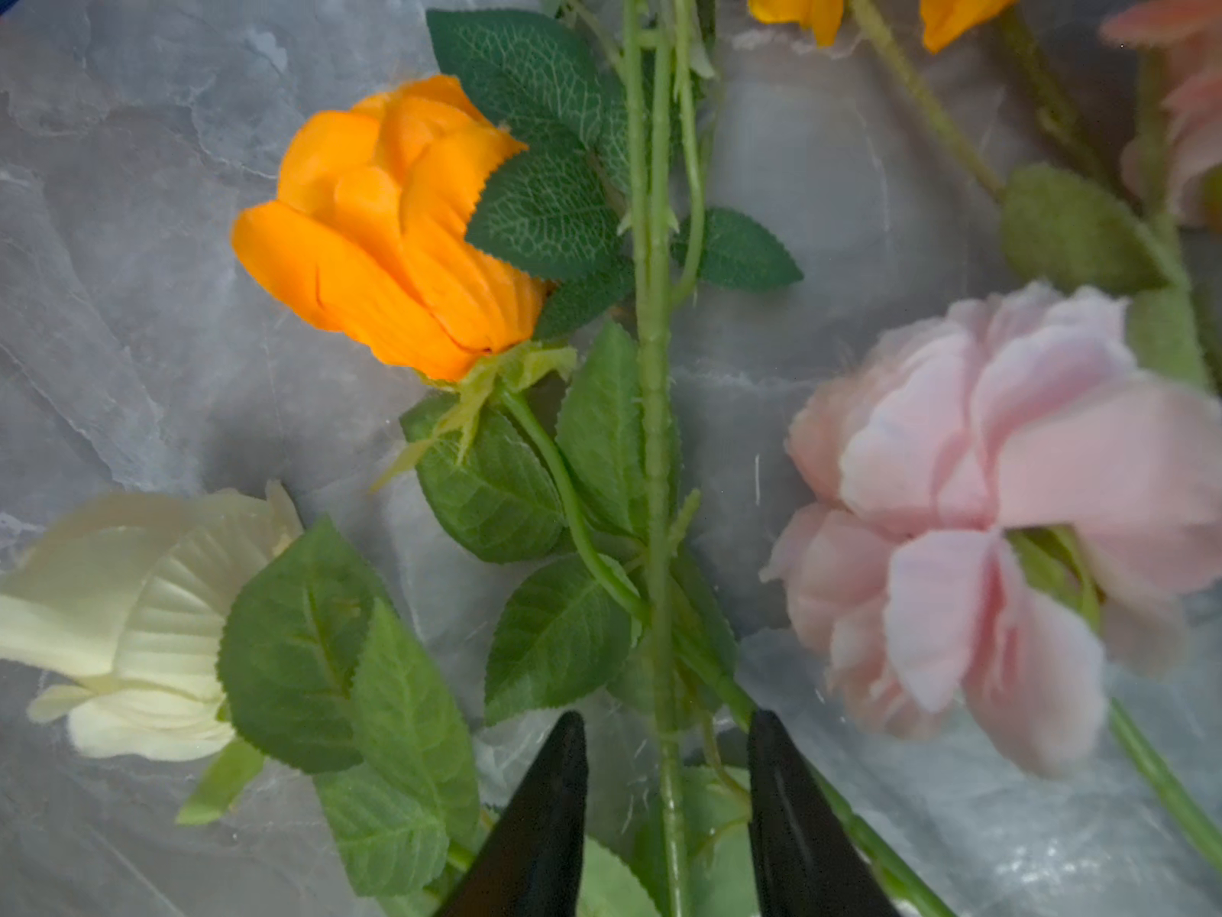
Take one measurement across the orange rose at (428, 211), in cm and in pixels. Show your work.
Physical span ≈ 5.5 cm
Endpoints: (344, 333), (490, 124)
Apparent span = √((490 - 344)² + (333 - 124)²) = 255 px
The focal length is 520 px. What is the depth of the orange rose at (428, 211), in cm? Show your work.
Depth = focal length · physical span / apparent span = 520 · 5.5 / 255 = 11.2 cm
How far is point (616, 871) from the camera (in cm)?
10.4
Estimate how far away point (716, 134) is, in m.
0.138
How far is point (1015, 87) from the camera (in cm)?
12.0
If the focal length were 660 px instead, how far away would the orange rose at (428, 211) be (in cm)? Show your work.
Depth = focal length · physical span / apparent span = 660 · 5.5 / 255 = 14.2 cm
